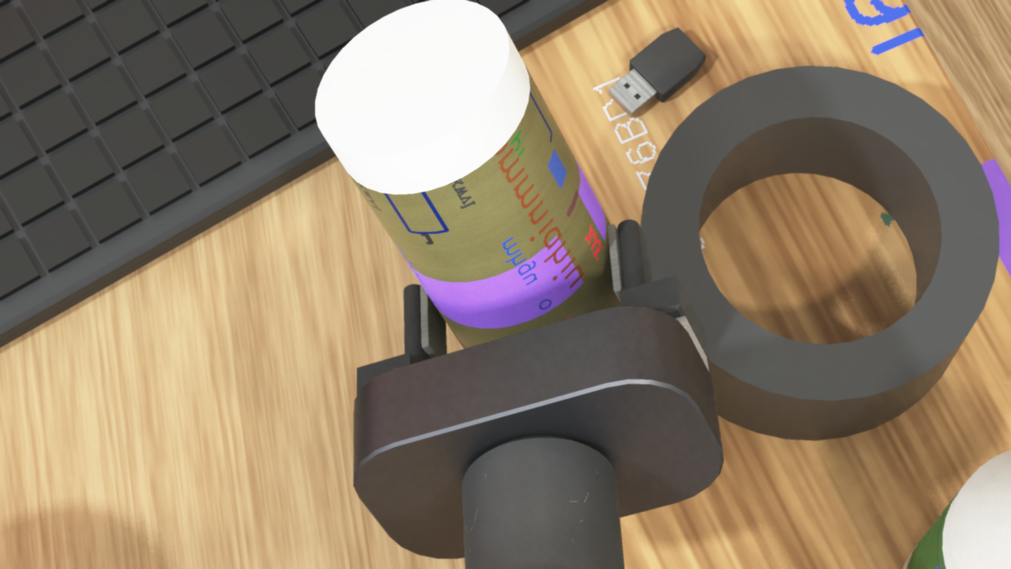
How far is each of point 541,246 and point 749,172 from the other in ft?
0.518

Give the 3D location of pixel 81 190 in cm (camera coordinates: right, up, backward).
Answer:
(-14.1, 3.1, -71.5)

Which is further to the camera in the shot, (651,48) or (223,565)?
(651,48)

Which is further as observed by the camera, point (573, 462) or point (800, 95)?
point (800, 95)

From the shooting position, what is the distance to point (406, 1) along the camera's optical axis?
73.9 cm

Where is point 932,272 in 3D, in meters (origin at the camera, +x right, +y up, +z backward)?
(0.135, 0.004, -0.680)

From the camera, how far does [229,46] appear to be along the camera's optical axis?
73.1cm

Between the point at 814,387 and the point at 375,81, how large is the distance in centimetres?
17.8

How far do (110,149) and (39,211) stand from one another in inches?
1.25

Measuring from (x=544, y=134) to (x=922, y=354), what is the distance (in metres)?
0.160

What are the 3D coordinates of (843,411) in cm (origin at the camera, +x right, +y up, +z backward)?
(10.5, -3.9, -66.9)

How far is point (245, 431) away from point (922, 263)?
229mm

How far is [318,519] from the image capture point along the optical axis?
695 millimetres

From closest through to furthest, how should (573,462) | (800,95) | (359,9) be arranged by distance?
(573,462), (800,95), (359,9)

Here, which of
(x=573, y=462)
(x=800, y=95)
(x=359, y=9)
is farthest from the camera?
(x=359, y=9)

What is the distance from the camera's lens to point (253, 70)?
2.399ft

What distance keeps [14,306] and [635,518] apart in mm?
215

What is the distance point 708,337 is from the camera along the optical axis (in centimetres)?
66.3

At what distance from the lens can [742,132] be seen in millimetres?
685

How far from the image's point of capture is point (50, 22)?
735mm

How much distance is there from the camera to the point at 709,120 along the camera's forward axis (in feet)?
2.253

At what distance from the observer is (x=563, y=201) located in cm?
58.3

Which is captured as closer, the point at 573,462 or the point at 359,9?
the point at 573,462
